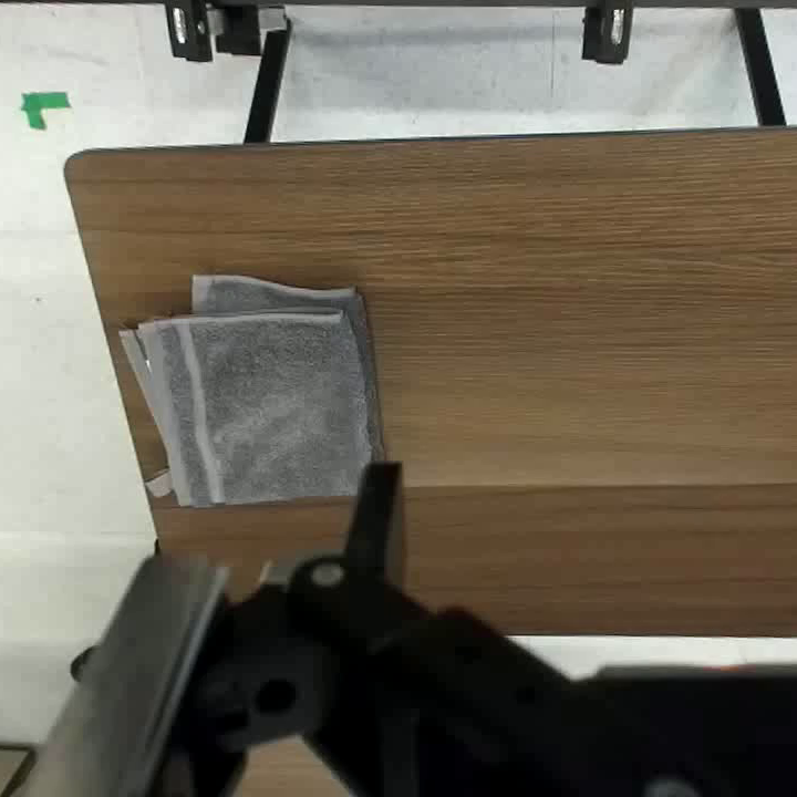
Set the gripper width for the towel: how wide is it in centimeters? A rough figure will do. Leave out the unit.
17
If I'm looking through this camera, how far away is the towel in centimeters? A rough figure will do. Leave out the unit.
60
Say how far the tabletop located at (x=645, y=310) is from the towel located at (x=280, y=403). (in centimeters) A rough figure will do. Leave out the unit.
28
